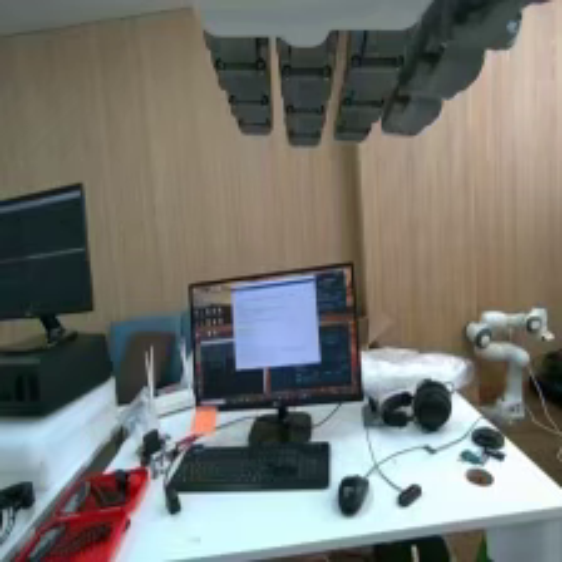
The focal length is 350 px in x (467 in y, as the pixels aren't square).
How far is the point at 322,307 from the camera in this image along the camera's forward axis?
1.08 meters

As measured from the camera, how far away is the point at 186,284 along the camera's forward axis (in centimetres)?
270.9

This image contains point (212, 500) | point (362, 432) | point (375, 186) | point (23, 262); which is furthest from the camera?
point (375, 186)

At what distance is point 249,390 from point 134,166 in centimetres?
209.9

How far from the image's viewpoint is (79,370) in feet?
3.89

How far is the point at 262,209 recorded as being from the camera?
8.814 ft

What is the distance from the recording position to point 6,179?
2.66 metres

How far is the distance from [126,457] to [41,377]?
318 millimetres

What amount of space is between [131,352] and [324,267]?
76.04 inches

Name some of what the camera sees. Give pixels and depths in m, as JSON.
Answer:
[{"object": "monitor", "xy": [277, 337], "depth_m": 1.099}, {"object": "desk", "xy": [387, 528], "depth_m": 0.734}]

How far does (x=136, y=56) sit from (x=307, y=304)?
238.3 cm

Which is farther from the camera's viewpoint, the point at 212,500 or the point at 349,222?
the point at 349,222

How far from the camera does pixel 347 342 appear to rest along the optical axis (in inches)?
41.95

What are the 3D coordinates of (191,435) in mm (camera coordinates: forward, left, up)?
(1163, 315, -398)

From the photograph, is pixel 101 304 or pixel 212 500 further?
pixel 101 304

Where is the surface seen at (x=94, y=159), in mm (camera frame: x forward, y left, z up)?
(2659, 1484, 708)

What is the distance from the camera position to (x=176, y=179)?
8.760 feet

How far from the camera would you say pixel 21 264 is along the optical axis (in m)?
1.19
